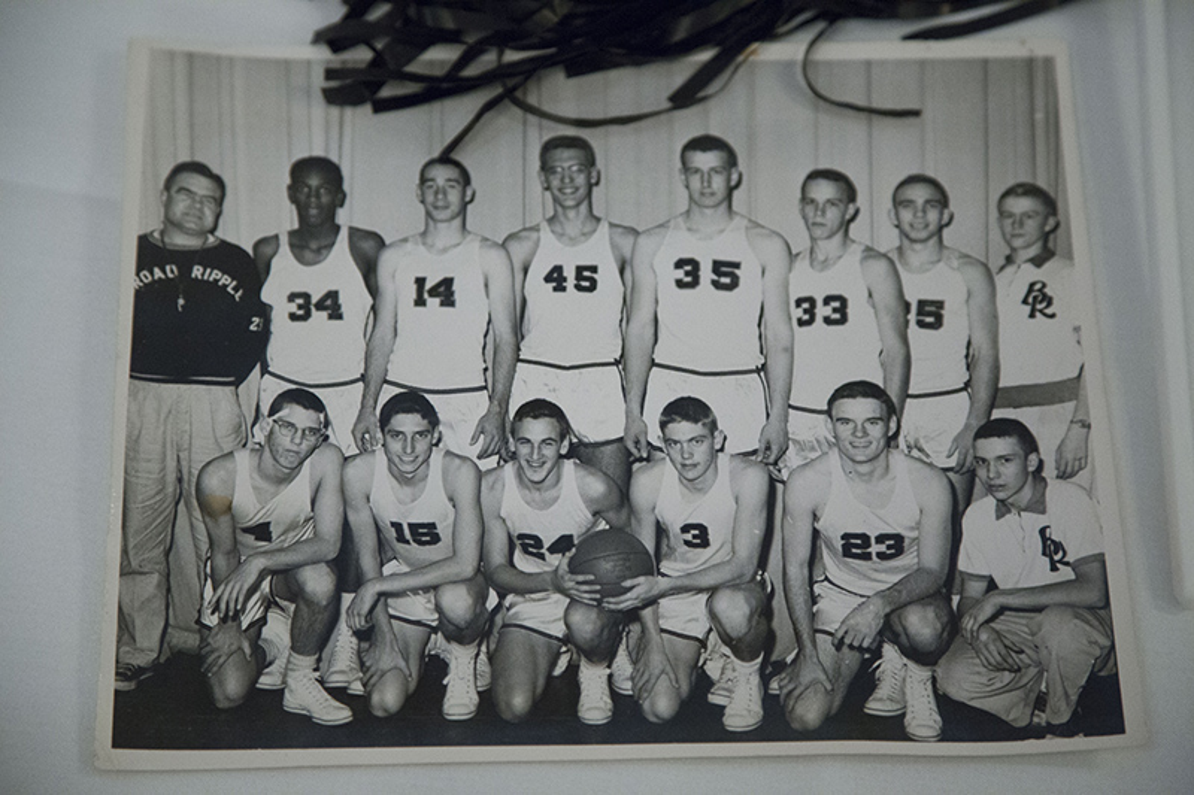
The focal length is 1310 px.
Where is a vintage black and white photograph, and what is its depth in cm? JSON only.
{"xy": [612, 422], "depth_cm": 32.4}
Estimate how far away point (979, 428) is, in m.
0.324
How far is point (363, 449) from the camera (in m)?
0.324
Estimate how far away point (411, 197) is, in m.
0.331
